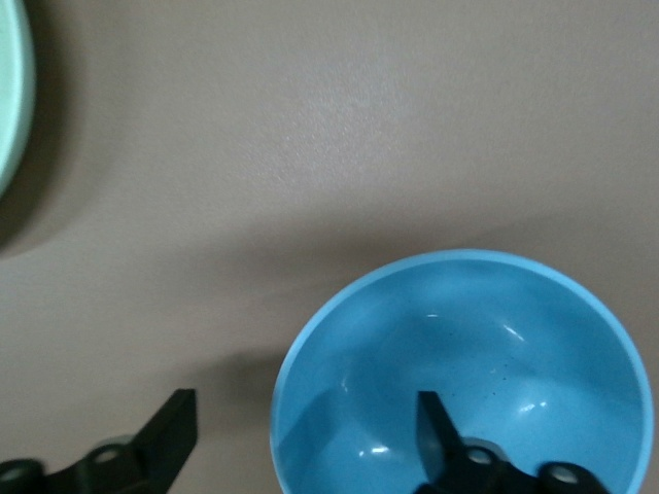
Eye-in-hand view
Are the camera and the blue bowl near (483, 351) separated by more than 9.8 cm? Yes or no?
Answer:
yes
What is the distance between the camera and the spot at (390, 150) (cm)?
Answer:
17.3 cm
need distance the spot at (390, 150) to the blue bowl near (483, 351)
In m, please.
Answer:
0.099 m
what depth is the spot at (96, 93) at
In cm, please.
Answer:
17.3 cm
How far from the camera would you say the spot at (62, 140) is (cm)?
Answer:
17.6 cm
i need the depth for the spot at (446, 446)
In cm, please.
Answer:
11.5 cm
